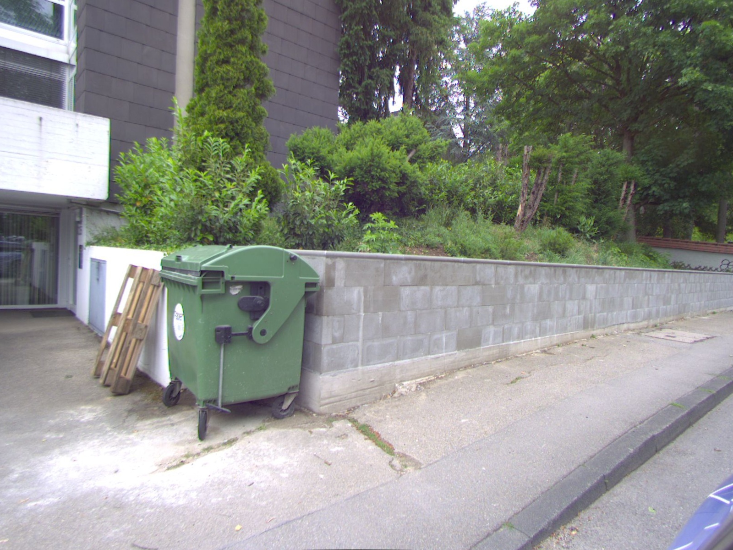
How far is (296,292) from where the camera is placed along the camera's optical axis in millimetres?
3708

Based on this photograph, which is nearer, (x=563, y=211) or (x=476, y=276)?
(x=476, y=276)

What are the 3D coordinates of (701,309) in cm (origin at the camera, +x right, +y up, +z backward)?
(899, -88, -1238)

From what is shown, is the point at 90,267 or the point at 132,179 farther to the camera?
the point at 90,267

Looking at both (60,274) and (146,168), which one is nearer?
(146,168)

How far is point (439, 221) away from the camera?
8.87m

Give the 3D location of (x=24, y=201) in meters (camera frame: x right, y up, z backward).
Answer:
(-6.79, 1.40, -8.91)

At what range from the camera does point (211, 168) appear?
521 cm

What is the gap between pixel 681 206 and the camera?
57.1 feet

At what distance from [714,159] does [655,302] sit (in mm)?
11607

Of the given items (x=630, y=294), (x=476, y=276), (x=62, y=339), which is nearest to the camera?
(x=476, y=276)

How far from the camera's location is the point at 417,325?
4876 mm

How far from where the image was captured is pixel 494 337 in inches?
231

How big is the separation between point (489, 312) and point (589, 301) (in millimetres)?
2940

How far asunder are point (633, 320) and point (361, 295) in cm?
724

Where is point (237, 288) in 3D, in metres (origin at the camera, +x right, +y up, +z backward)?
(-1.00, -0.10, -3.50)

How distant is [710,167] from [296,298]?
65.8 feet

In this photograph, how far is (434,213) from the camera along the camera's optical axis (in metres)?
8.79

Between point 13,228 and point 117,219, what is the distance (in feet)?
9.21

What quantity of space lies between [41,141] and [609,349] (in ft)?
30.2

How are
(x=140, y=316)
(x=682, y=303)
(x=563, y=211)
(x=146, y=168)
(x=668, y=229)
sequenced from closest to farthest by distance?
(x=140, y=316), (x=146, y=168), (x=682, y=303), (x=563, y=211), (x=668, y=229)

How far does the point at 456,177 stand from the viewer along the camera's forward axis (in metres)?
11.1

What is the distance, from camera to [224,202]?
4847 millimetres
